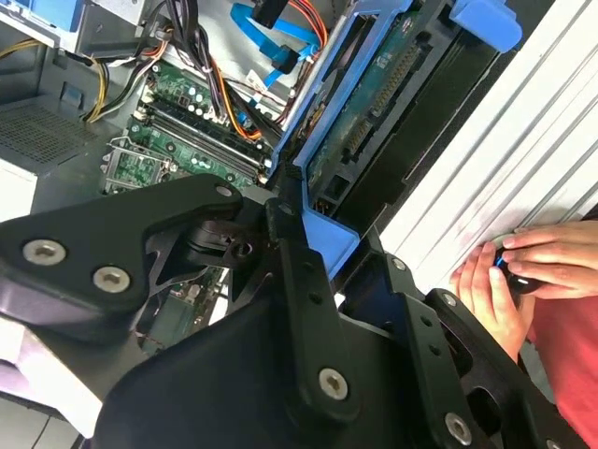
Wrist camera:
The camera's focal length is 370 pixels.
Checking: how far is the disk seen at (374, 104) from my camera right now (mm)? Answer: 118 mm
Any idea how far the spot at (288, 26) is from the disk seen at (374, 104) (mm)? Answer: 202 mm
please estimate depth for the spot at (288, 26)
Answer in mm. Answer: 283 mm
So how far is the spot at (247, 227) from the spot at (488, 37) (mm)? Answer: 87 mm
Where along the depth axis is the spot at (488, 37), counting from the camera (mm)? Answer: 102 mm
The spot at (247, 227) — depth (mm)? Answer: 113 mm
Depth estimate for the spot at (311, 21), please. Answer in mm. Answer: 291 mm
